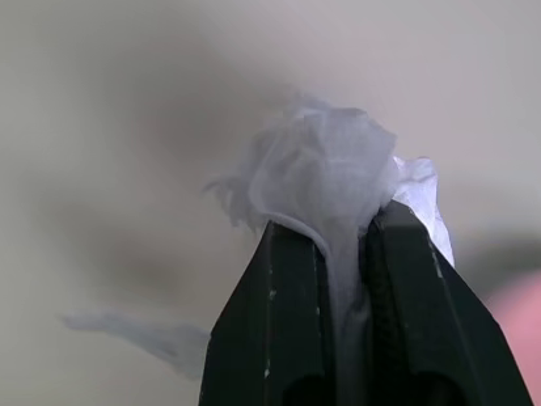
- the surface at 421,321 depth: 6 cm.
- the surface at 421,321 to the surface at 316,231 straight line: 2 cm.
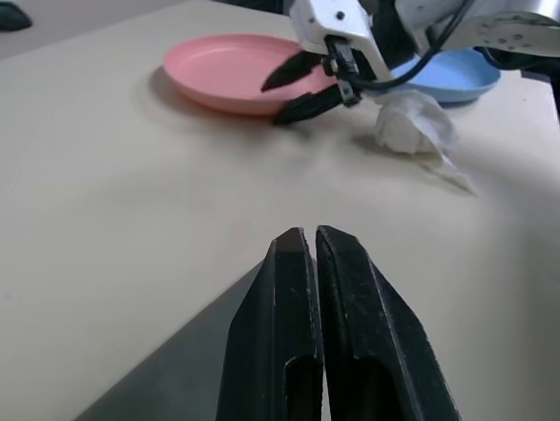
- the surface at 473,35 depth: 28 cm.
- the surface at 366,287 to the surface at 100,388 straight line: 14 cm.
